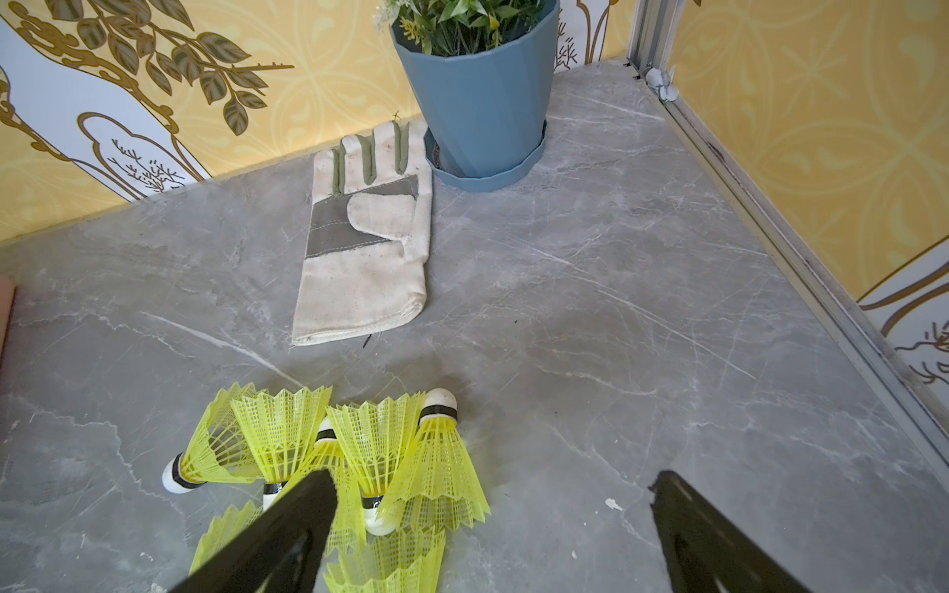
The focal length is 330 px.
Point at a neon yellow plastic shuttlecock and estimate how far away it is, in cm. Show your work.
Location: (373, 573)
Opposite edges: (338, 561), (441, 561)
Size in the image = 441 − 338 = 103 px
True size ≈ 6.3 cm
Depth = focal length × true size ÷ size in the image = 330 × 6.3 ÷ 103 = 20.2 cm
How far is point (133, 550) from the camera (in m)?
0.24
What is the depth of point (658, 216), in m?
0.31
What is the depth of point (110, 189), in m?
0.45
